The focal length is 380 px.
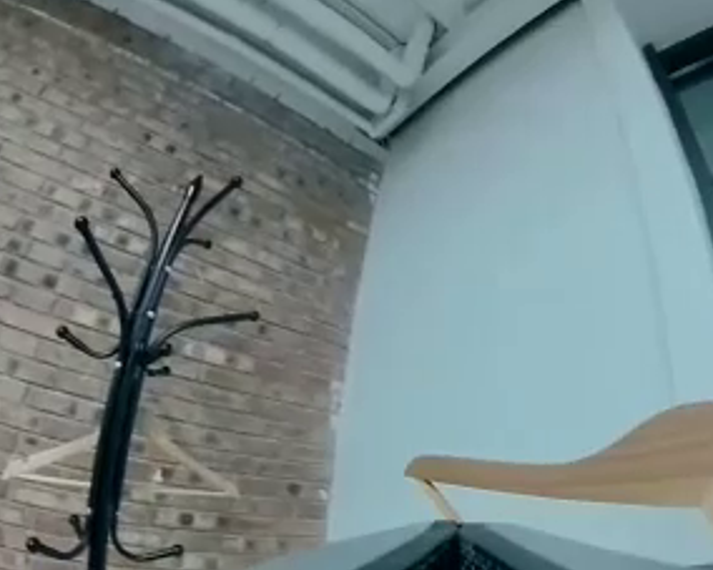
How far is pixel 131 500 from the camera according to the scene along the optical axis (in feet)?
2.754

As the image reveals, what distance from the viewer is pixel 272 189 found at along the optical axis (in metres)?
1.364

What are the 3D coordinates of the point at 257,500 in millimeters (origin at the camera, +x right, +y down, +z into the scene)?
(-307, 602, 993)

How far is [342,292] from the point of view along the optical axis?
1.383 meters

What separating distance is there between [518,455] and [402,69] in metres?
1.241

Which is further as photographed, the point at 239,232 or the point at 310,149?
the point at 310,149

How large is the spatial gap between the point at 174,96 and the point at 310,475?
4.354 ft

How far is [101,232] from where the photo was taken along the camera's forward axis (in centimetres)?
102.3

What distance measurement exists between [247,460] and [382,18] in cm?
169.6

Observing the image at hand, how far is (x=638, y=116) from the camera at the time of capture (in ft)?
2.077

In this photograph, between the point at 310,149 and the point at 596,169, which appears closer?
the point at 596,169

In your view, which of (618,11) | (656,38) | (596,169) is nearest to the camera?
(596,169)

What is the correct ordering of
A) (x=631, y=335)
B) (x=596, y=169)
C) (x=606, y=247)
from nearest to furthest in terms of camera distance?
(x=631, y=335) < (x=606, y=247) < (x=596, y=169)

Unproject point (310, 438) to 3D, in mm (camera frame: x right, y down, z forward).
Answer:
(-158, 471, 1139)

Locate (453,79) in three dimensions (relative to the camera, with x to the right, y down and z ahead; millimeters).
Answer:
(351, -836, 1420)

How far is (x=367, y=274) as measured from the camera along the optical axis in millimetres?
1395

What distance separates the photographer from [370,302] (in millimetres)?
1302

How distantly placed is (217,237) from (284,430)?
0.625 metres

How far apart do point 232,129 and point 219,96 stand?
14.7 centimetres

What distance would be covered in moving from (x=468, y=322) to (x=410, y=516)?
0.483 meters

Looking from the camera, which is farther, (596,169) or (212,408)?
(212,408)

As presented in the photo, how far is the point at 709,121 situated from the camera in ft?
2.711

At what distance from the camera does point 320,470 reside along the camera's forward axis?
111.3 centimetres
